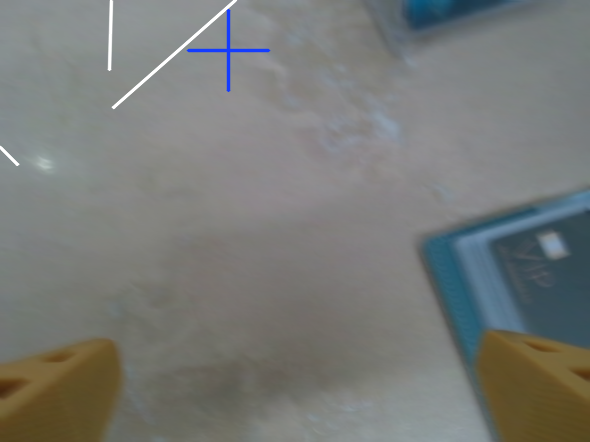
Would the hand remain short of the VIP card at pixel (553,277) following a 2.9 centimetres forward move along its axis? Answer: Yes.
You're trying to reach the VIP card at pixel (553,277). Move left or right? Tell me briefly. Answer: In this image, the VIP card at pixel (553,277) sits on the gripper's right.
